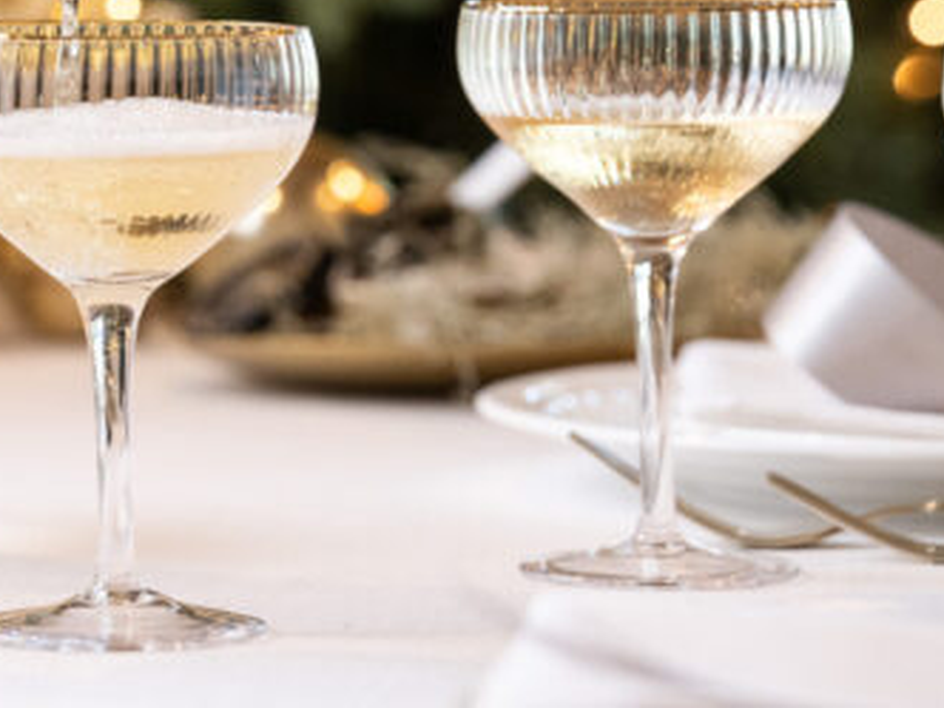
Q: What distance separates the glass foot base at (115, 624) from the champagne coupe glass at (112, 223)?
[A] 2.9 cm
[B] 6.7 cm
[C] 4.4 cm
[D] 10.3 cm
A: [D] 10.3 cm
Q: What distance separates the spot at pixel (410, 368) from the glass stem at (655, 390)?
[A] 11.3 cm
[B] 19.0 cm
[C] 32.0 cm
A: [C] 32.0 cm
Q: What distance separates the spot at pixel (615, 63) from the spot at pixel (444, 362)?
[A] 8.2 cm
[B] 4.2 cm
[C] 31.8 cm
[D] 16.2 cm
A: [C] 31.8 cm
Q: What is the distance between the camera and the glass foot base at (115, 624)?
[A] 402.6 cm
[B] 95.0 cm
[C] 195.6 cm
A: [B] 95.0 cm
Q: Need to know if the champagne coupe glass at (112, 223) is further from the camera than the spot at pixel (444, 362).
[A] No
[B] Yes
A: [A] No
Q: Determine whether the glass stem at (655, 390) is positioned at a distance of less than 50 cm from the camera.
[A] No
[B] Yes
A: [A] No
